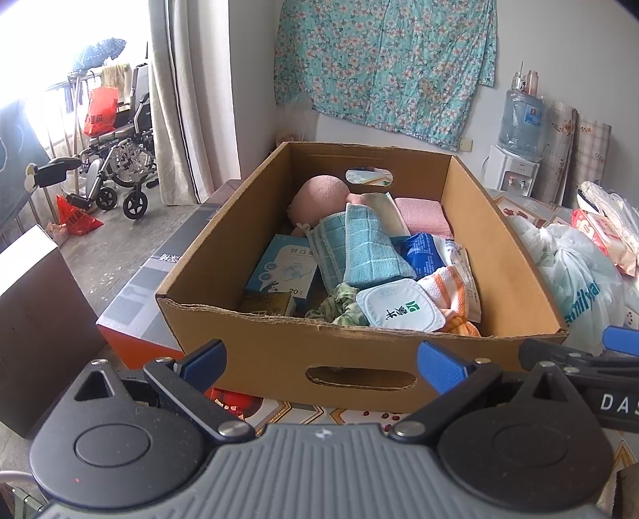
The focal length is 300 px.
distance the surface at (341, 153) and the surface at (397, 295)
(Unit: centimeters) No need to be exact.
Approximately 32cm.

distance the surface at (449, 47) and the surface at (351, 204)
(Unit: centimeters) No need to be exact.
Approximately 173cm.

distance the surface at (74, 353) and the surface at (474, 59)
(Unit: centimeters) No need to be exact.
Approximately 243cm.

